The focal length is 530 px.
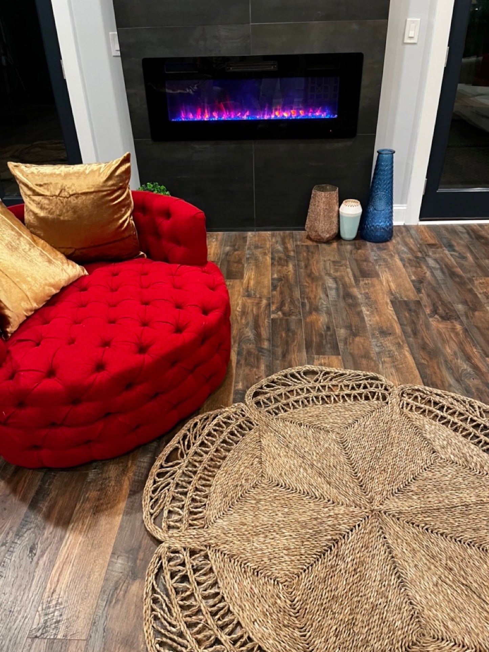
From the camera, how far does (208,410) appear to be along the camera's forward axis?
2105 millimetres

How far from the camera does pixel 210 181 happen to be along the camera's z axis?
3.48 m

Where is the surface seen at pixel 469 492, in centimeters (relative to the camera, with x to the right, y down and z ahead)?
(74, 55, 174)

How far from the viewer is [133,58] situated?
309 centimetres

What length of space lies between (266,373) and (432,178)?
6.81 ft

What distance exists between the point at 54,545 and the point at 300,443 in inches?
35.1

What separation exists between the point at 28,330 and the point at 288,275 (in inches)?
63.8

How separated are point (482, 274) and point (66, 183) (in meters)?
2.28

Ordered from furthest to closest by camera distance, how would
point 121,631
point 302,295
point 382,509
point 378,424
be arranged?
point 302,295
point 378,424
point 382,509
point 121,631

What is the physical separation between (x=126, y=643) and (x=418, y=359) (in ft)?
5.27

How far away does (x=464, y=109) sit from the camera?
3355 mm

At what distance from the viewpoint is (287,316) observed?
8.80ft

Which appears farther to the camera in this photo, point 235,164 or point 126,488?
point 235,164

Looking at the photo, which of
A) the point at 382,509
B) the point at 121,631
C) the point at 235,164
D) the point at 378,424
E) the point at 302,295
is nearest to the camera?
the point at 121,631

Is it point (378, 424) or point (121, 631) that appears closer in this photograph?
point (121, 631)

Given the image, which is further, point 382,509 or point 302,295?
point 302,295

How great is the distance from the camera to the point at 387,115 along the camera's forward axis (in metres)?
3.34

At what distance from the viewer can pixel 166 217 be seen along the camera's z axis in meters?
2.26

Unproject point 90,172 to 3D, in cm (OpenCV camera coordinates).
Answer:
(-62, -62, 213)

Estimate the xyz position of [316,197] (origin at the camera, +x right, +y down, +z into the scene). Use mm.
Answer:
(461, -820, 3379)

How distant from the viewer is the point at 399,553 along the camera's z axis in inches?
62.2

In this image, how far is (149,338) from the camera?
5.98 ft

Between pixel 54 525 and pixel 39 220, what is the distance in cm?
116
